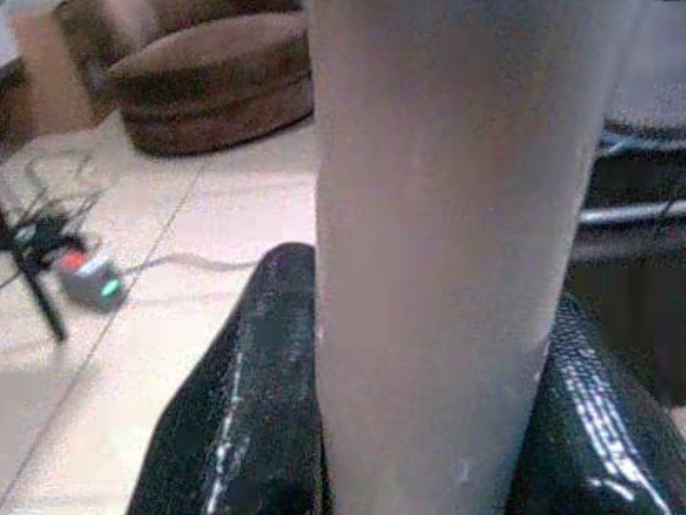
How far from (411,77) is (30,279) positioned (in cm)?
134.6

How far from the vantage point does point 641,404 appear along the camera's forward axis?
63 millimetres

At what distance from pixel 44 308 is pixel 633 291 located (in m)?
1.043

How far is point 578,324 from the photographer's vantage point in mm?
70

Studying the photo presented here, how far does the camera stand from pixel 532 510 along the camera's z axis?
2.47 inches

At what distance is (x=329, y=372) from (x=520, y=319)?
0.058ft

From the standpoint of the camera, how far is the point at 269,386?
2.40 inches

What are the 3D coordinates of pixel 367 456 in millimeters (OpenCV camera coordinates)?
(2, 18, 62)

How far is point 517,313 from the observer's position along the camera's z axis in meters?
0.054

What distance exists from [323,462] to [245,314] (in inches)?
0.65

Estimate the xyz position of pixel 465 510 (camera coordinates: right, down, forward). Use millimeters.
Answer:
(12, 24, 66)

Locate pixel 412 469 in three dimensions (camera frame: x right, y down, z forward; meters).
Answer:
(0.006, 0.019, 0.062)

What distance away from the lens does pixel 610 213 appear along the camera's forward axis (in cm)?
88.5

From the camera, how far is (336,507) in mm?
69

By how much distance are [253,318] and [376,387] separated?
0.016 m

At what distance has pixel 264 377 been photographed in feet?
0.202

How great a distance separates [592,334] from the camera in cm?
7.0
